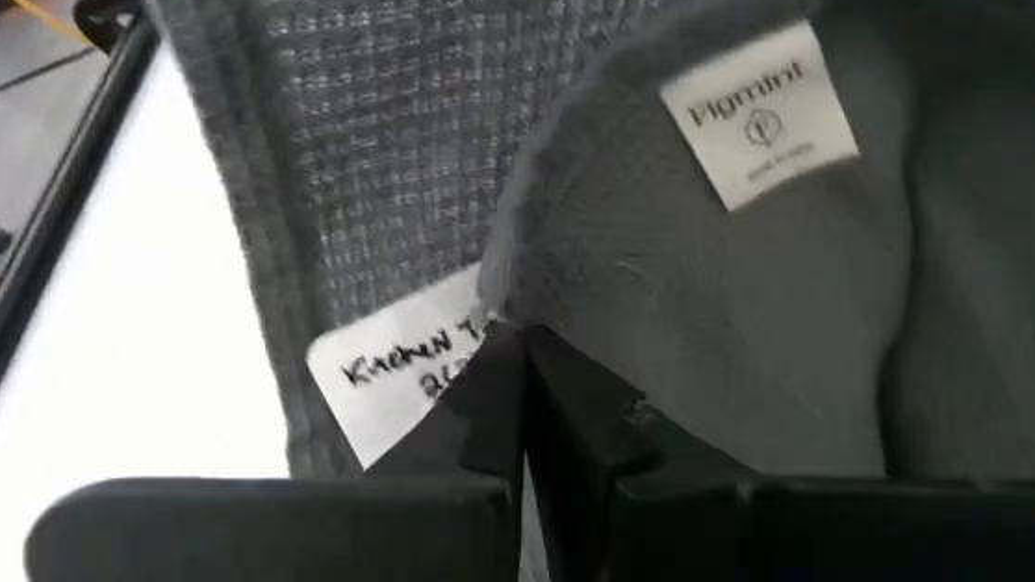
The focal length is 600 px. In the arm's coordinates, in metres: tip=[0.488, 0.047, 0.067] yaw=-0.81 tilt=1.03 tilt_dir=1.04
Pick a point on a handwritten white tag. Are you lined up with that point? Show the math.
Handwritten white tag: pixel (403, 369)
Spot straight below the gripper: (618, 457)
Error right in the picture ≈ -0.024 m
Error up in the picture ≈ 0.001 m
Picture right, in the arm's axes = (cos(yaw), sin(yaw)) = (cos(-0.81), sin(-0.81)) = (0.689, -0.724)
Picture up, in the arm's axes = (-sin(yaw), cos(yaw)) = (0.724, 0.689)
Move = error right × picture right + error up × picture up = -0.024 × (0.689, -0.724) + 0.001 × (0.724, 0.689) = (-0.016, 0.018) m
Target = tip + move = (0.488, 0.047) + (-0.016, 0.018) = (0.472, 0.065) m
Length of the move = √((-0.016)² + 0.018²) = 0.024 m
Lined up (within 0.02 m)? 0.024 ≥ 0.02, so no
